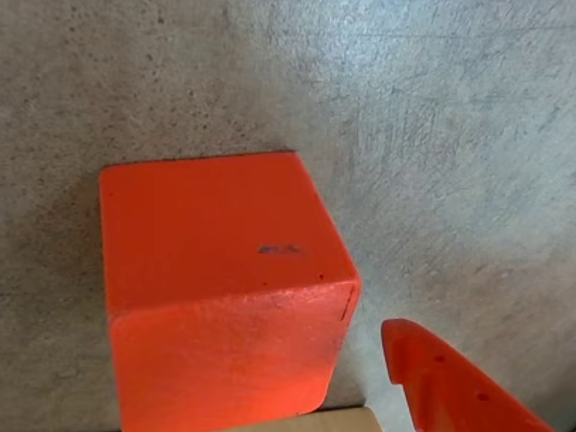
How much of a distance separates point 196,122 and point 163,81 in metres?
0.011

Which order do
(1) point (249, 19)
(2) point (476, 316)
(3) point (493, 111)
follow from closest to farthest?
(1) point (249, 19) → (3) point (493, 111) → (2) point (476, 316)

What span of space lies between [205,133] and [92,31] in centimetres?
2.7

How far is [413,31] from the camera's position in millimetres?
146

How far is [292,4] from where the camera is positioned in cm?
13.1

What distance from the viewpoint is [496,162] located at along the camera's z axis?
0.189 metres

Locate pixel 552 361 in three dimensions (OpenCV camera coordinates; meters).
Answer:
(0.069, 0.038, 0.312)

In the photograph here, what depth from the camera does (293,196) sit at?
143mm

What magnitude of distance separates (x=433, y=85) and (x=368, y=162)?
17 millimetres

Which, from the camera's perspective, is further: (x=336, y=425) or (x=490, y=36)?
(x=336, y=425)

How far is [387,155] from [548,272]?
0.089m

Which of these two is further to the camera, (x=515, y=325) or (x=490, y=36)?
(x=515, y=325)

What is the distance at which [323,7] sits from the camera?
0.440 ft

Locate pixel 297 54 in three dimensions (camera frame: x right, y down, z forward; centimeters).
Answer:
(0.1, -1.9, 13.9)

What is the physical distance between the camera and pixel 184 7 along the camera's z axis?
4.87 inches

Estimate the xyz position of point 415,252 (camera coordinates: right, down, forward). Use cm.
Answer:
(2.2, 0.6, 20.5)

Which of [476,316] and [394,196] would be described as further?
[476,316]

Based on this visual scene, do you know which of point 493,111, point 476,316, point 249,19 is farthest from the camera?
point 476,316

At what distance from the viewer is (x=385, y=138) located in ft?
0.544

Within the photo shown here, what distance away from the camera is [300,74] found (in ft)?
0.470

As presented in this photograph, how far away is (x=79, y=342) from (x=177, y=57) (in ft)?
0.208

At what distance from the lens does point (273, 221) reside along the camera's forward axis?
0.140 meters

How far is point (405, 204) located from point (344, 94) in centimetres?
4.0
